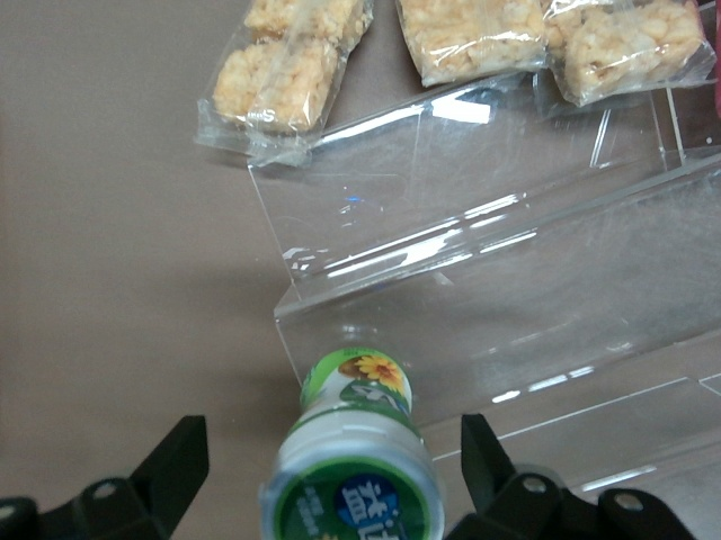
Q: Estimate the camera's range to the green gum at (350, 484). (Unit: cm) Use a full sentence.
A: Looking through the camera, the green gum at (350, 484) is about 12.2 centimeters away.
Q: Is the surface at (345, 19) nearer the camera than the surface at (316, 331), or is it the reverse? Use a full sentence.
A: The nearer to the camera, of the surface at (345, 19) and the surface at (316, 331), is the surface at (345, 19).
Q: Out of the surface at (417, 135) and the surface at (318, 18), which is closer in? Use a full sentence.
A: In this photo, of the surface at (417, 135) and the surface at (318, 18), the one closer to the camera is the surface at (318, 18).
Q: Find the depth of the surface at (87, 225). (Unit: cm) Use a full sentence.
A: The distance from the camera to the surface at (87, 225) comes out to 28.4 centimeters.
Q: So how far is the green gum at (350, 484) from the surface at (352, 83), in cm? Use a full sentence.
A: From the green gum at (350, 484) to the surface at (352, 83) it is 23.0 centimeters.
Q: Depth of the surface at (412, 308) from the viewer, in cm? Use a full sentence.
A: Relative to the camera, the surface at (412, 308) sits at a depth of 28.9 centimeters.
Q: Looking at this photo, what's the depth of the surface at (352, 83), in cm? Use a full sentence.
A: The distance between the lens and the surface at (352, 83) is 26.9 centimeters.
